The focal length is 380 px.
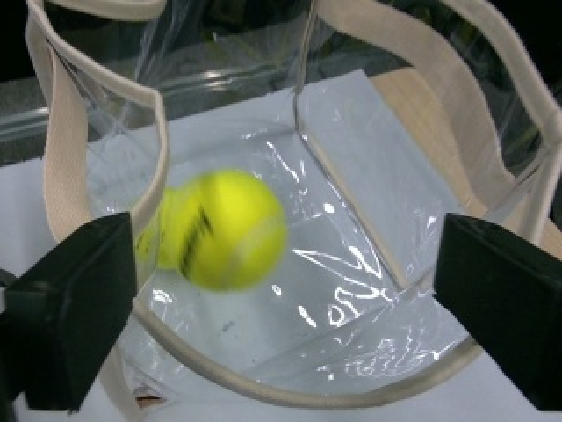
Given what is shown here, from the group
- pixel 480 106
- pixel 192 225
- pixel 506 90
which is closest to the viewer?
pixel 506 90

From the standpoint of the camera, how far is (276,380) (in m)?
0.294

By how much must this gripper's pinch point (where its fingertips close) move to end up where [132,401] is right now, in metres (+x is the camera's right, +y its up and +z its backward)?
(-0.086, -0.103, -0.100)

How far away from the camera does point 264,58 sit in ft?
1.121

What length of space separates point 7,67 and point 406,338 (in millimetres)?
1260

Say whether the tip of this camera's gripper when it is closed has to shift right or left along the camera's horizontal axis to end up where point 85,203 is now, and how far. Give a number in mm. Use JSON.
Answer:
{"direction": "left", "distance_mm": 109}

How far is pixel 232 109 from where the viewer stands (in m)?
0.414

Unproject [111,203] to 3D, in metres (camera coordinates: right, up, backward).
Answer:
(-0.157, 0.007, -0.343)

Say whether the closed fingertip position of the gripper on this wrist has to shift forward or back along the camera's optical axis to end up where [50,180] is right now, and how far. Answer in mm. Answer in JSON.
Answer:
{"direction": "forward", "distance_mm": 78}

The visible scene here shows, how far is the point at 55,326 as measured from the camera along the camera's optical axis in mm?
59

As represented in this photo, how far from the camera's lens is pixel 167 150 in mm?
144

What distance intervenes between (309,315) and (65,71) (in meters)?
0.250

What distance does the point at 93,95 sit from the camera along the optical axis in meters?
0.210

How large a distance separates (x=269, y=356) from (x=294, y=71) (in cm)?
24.8

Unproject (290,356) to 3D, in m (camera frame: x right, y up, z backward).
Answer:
(0.007, -0.115, -0.304)

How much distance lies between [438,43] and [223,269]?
21.9 cm

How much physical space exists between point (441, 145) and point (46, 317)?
1.411 feet

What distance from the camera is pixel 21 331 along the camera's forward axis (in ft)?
0.193

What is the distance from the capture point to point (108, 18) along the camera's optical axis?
0.638 feet

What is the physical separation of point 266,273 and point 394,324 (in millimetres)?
115

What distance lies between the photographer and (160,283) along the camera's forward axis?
1.042ft

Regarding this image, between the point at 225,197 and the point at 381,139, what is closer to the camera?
the point at 225,197

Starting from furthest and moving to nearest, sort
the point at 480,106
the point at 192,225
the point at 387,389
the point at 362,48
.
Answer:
1. the point at 192,225
2. the point at 362,48
3. the point at 480,106
4. the point at 387,389

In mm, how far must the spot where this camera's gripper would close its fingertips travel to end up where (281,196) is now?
260

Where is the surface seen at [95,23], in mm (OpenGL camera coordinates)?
(-102, 103, -203)

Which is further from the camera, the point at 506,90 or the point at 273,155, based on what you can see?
the point at 273,155

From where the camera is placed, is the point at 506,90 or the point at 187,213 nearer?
the point at 506,90
